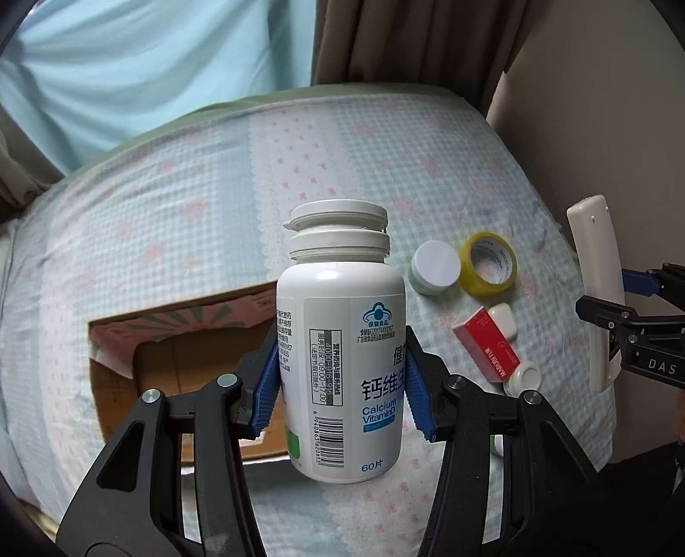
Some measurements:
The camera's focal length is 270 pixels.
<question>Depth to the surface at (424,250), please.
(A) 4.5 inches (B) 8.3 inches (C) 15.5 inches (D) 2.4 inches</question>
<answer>C</answer>
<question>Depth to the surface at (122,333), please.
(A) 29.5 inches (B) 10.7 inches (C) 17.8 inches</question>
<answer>B</answer>
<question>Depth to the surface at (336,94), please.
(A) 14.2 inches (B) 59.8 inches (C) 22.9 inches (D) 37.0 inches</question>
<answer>C</answer>
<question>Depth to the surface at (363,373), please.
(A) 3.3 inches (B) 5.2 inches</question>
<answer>A</answer>
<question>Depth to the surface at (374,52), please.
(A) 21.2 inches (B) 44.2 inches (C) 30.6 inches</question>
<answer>A</answer>
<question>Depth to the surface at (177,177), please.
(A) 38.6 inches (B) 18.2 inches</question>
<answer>B</answer>
